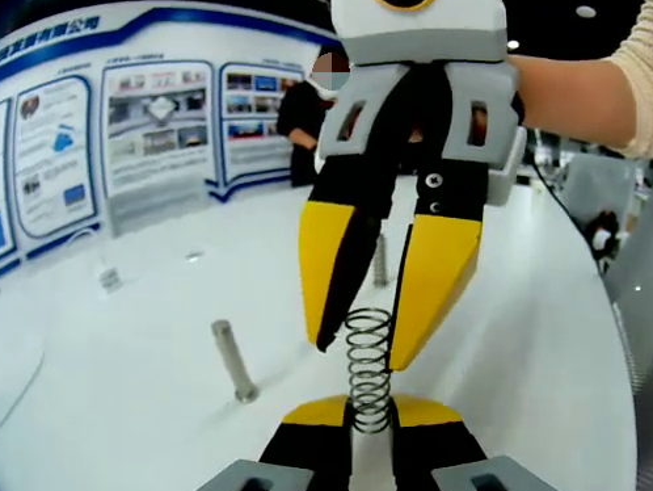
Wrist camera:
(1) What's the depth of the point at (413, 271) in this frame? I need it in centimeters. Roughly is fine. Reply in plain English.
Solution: The point at (413, 271) lies at roughly 7 cm from the camera.
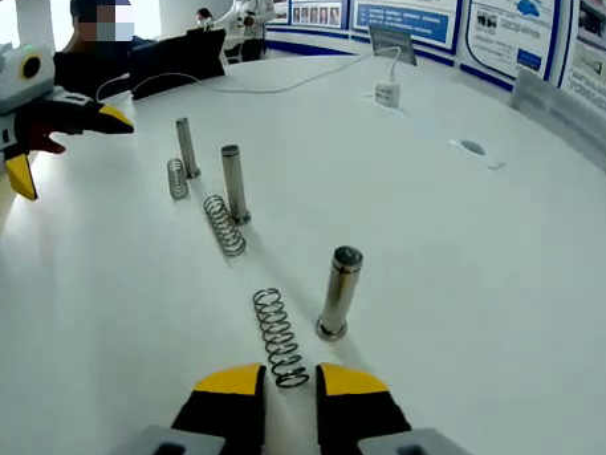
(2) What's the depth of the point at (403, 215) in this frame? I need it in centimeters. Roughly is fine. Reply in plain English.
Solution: The point at (403, 215) lies at roughly 21 cm from the camera.
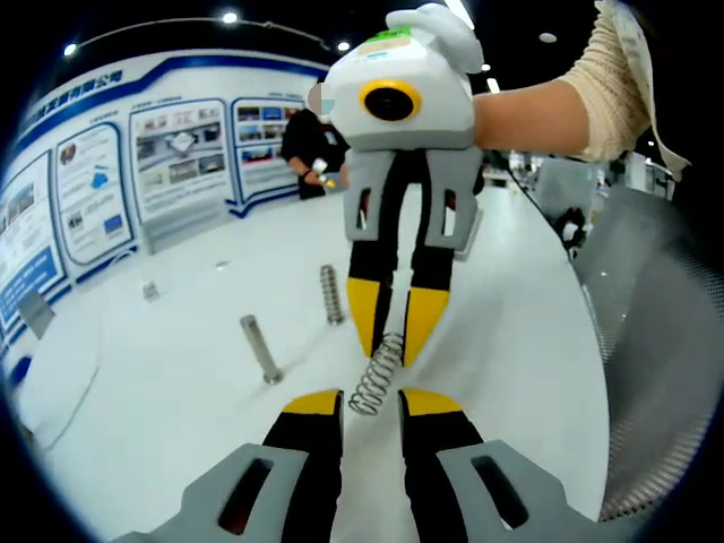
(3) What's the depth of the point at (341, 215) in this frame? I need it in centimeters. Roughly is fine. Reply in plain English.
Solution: The point at (341, 215) lies at roughly 73 cm from the camera.
